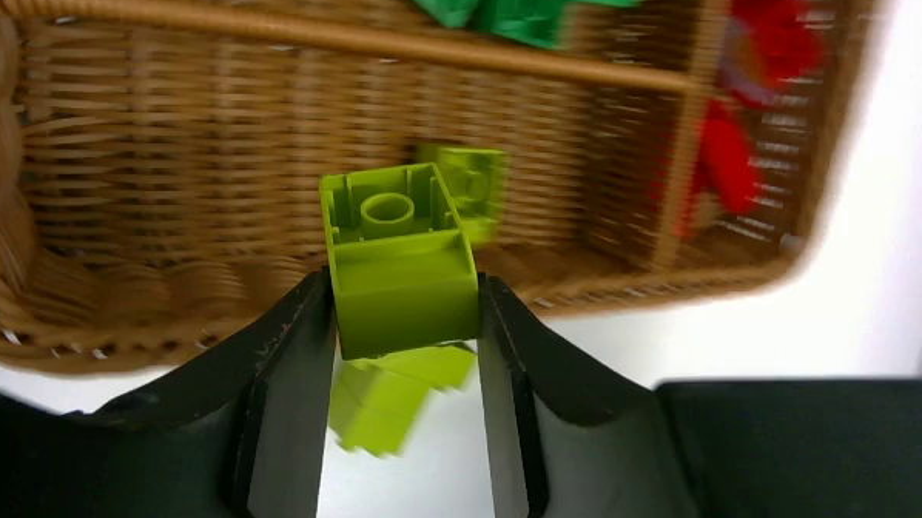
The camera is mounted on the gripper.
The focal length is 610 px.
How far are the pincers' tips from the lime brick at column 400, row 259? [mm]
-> 17 millimetres.
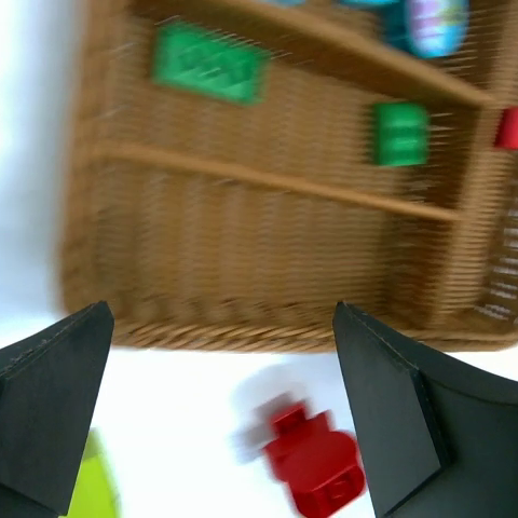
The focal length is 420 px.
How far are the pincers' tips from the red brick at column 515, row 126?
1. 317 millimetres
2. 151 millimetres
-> 1
